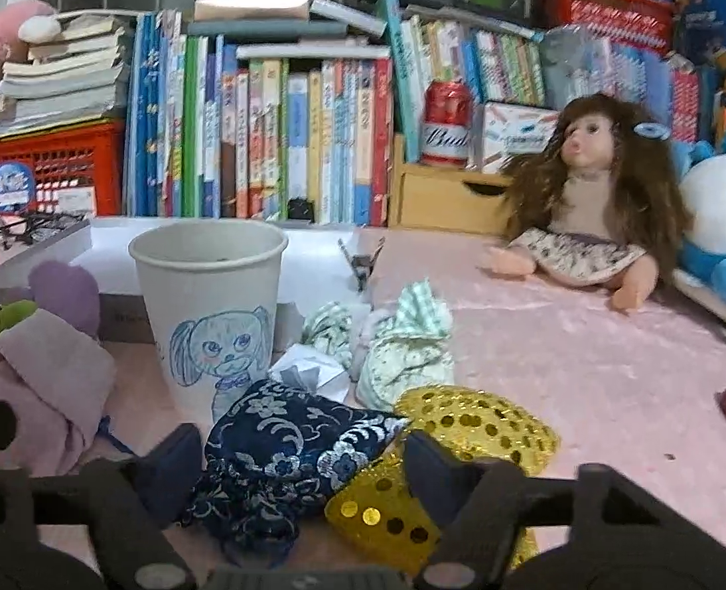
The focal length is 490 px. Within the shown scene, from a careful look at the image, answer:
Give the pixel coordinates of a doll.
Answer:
[588,204]

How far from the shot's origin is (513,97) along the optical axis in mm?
653

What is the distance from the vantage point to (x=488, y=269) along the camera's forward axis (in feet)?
1.658

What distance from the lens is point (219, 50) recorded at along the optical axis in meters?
0.576

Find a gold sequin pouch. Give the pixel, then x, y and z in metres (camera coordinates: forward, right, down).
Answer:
(471, 423), at (0.196, 0.045, 0.052)

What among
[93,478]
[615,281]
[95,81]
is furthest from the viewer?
[95,81]

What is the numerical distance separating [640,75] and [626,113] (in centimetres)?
23.8

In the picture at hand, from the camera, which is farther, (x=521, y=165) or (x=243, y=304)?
(x=521, y=165)

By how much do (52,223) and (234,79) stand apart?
0.303 m

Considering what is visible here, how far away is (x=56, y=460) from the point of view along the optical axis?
172 mm

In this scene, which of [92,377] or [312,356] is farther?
[312,356]

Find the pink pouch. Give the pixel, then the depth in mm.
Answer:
(46, 378), 182 mm

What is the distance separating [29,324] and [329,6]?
557mm

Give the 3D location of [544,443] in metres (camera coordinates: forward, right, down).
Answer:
(0.209, 0.085, 0.067)

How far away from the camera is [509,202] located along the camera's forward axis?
2.094 ft

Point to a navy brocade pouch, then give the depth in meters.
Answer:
(293, 442), 0.179 meters

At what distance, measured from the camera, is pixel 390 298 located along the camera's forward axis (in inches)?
16.17

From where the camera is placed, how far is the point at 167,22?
1.759 ft

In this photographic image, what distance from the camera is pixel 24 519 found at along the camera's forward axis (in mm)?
59

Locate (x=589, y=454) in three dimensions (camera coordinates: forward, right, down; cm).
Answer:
(23.3, 12.2, 8.2)

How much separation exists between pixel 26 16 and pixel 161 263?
2.100ft
